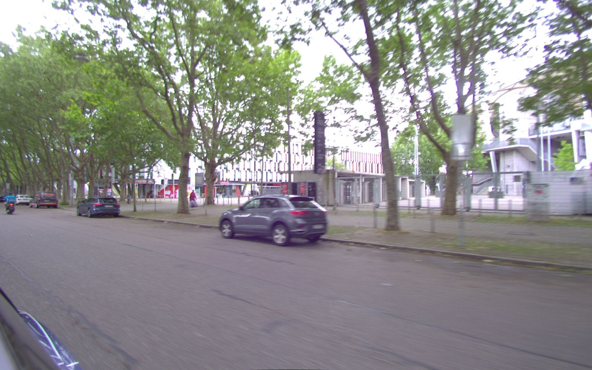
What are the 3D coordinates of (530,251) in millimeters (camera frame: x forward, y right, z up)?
(7547, 5871, -1618)

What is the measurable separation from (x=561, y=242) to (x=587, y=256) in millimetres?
1759

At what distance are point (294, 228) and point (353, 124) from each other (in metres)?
12.7

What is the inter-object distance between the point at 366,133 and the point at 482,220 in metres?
8.62

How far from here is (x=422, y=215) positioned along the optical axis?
651 inches

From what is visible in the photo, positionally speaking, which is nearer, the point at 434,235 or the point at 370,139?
the point at 434,235

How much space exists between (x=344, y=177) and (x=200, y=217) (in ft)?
53.2

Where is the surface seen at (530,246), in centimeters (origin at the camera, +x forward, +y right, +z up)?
(818, 636, -161)

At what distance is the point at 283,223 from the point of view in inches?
373

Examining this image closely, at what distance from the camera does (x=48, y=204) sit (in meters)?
32.9

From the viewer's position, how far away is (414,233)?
1028cm

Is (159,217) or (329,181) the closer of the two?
(159,217)

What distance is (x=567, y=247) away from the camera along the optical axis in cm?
798

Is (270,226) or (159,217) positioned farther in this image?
(159,217)

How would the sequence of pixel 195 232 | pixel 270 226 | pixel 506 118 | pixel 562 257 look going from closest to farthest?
1. pixel 562 257
2. pixel 270 226
3. pixel 195 232
4. pixel 506 118

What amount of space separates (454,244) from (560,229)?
539 cm

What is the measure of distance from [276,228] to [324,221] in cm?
152

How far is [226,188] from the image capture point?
7593 centimetres

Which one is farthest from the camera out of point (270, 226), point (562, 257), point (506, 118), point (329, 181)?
point (506, 118)

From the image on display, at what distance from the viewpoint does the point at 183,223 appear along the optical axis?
16.4m

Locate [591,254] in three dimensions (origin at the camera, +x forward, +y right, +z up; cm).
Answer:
(713, 695, -160)

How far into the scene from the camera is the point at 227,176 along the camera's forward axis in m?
76.4

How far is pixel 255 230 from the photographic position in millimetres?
9766
